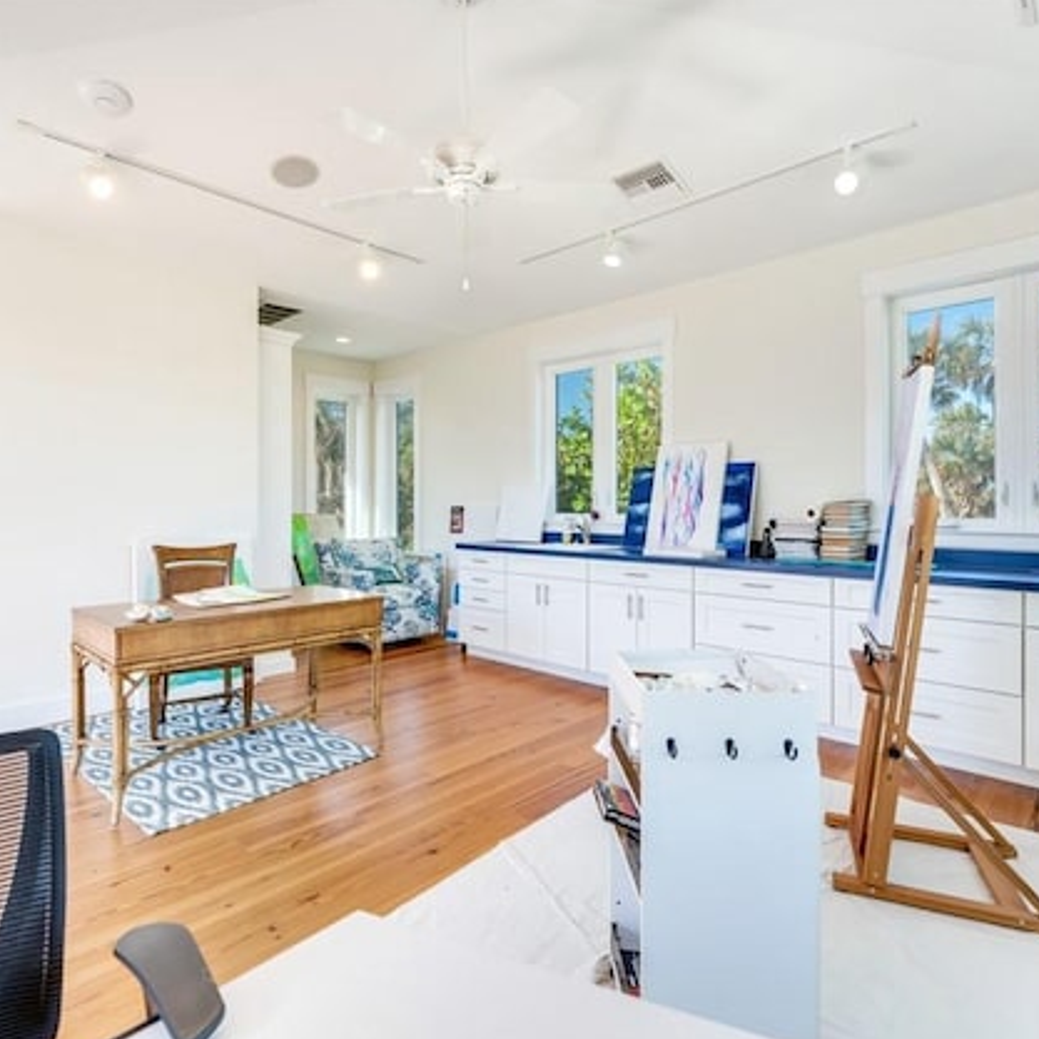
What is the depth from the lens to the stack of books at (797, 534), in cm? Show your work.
Opposite edges: (809, 508), (809, 561)
True span across the line of sight ~ 30.6 cm
Apparent span = 561 - 508 = 53 px
Focal length ~ 670 px
Distance = focal length * true span / apparent span = 670 * 30.6 / 53 = 386.8 cm
